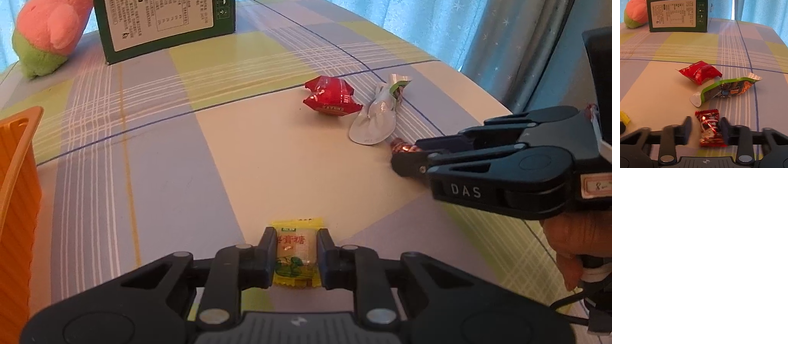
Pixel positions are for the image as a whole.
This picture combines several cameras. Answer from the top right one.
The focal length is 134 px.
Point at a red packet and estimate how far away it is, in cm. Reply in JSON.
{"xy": [700, 73], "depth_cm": 20.5}
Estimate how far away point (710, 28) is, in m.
0.436
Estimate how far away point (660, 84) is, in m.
0.227
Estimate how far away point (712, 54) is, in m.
0.299
